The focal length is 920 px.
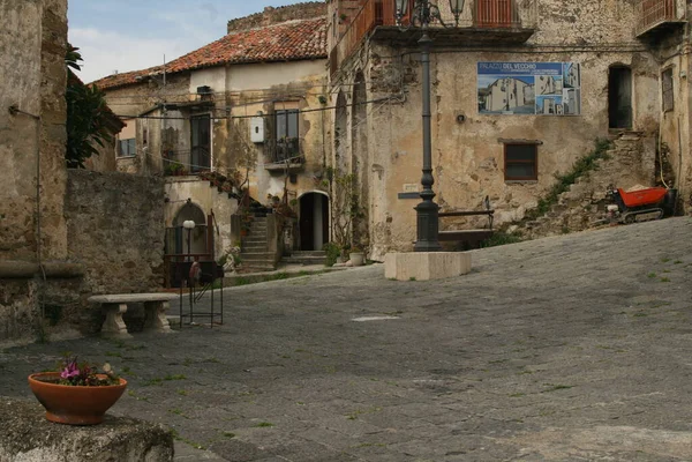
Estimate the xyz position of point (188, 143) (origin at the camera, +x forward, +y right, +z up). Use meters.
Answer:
(34.56, -5.89, 3.26)

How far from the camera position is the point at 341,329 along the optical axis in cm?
1137

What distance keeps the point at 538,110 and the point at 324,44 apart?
10.1m

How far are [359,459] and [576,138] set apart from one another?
846 inches

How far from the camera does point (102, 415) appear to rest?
12.9ft

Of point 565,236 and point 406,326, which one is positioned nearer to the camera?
point 406,326

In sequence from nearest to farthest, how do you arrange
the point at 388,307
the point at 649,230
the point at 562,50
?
the point at 388,307, the point at 649,230, the point at 562,50

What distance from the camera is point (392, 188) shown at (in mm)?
24797

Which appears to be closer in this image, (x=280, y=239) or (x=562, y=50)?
(x=562, y=50)

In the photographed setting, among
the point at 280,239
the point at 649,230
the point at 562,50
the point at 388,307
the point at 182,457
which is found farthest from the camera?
the point at 280,239

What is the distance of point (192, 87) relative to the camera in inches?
1352

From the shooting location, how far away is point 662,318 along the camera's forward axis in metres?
10.7

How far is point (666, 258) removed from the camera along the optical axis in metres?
15.5

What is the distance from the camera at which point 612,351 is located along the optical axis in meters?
8.79

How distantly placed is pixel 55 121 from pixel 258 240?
1962cm

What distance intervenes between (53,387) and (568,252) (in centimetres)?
1580

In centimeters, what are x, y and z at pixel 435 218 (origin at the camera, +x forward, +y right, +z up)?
(1786, 173, 23)

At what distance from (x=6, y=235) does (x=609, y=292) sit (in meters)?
8.18

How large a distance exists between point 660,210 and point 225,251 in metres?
13.7

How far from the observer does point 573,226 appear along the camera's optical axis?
2500 cm

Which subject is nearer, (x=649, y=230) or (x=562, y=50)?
(x=649, y=230)

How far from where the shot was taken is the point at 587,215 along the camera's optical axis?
82.0ft

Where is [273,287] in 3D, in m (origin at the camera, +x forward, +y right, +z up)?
(18.59, -1.45, -1.13)
